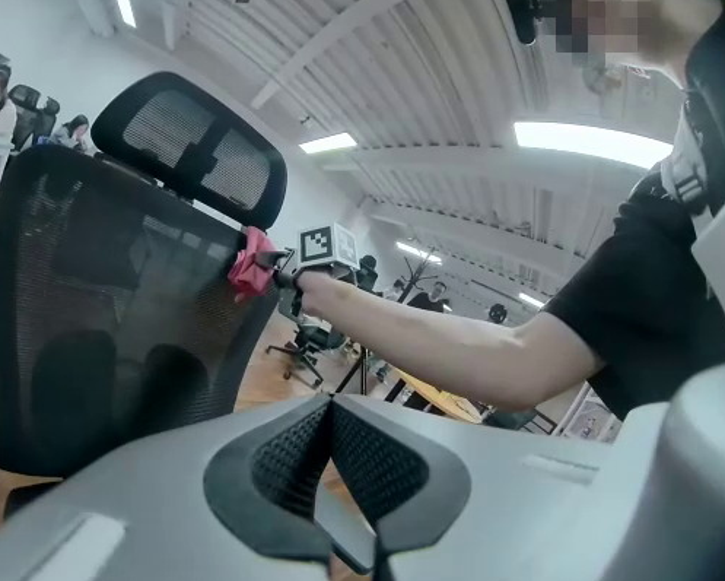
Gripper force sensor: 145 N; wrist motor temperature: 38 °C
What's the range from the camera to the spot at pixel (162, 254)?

24.1cm

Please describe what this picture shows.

The picture shows an indoor workspace viewed from beside a gripper, in which a person extends an arm holding a handheld device with a cloth against a mesh office chair, while other people and furniture appear in the background.

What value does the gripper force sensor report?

145 N

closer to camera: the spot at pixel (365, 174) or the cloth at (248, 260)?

The cloth at (248, 260)

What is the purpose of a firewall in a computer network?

A firewall monitors network traffic and blocks connections that violate its security rules.

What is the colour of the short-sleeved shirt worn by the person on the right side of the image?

The shirt is black.

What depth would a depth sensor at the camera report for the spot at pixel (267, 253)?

36.3cm

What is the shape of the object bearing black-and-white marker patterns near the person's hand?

The object is shaped like a cube.

